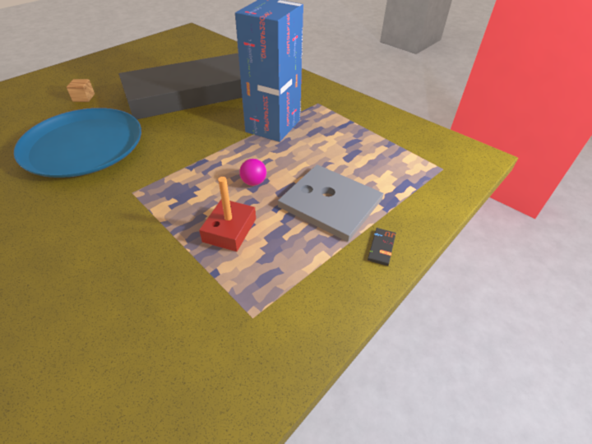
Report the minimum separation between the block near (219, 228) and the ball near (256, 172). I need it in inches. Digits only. 2.0
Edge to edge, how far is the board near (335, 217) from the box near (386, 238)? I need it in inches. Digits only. 0.8
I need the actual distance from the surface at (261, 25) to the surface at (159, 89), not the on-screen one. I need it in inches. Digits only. 10.4
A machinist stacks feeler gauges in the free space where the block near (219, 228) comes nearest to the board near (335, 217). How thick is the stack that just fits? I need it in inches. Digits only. 1.5
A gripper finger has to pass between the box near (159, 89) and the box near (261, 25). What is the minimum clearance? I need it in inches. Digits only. 2.7
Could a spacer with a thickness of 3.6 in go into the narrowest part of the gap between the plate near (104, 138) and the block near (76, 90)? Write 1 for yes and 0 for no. 0
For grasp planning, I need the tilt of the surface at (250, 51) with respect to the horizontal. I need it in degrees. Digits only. 90
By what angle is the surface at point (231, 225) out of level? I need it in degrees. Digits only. 0
